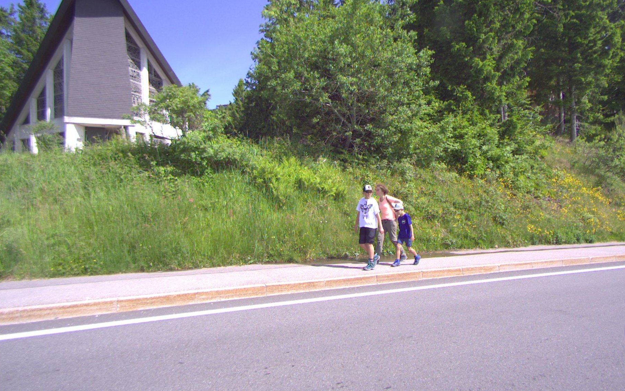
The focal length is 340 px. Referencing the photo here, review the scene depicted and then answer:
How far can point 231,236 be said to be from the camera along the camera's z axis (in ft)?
24.9

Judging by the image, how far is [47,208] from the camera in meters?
7.32

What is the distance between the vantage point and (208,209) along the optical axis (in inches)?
331

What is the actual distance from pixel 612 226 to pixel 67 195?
57.9 ft

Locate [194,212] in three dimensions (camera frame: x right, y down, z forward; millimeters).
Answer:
(-2823, 389, 8051)

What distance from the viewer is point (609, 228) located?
12668 mm

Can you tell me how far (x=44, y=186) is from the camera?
25.0 ft

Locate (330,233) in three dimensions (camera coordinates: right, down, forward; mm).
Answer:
(462, 953, 8762)

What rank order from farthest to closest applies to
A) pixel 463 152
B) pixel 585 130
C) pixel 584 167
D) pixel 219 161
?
pixel 585 130 → pixel 584 167 → pixel 463 152 → pixel 219 161

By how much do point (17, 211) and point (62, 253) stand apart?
64.9 inches

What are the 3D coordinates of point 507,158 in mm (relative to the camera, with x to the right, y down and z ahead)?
(8408, -1541, 14447)

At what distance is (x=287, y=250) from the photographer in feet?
26.1

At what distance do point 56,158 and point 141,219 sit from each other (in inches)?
149

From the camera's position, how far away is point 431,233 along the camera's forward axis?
9.80 m

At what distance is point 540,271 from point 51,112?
3016 centimetres

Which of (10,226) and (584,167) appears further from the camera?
(584,167)

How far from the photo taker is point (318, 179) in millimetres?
10023

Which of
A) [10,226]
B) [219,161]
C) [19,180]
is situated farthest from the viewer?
[219,161]

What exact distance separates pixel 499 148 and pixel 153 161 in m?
13.1

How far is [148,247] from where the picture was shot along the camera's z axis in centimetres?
688

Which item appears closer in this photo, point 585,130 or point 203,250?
point 203,250

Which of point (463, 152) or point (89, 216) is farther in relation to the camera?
point (463, 152)

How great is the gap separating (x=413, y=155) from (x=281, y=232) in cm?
708
